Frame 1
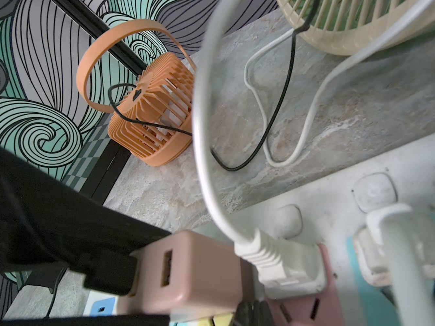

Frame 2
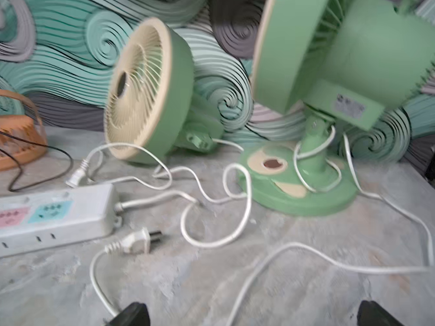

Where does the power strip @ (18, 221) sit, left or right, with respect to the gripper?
left
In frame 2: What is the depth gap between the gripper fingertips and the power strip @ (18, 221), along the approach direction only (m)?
0.151 m
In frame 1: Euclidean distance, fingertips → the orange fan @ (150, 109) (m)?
0.248 m
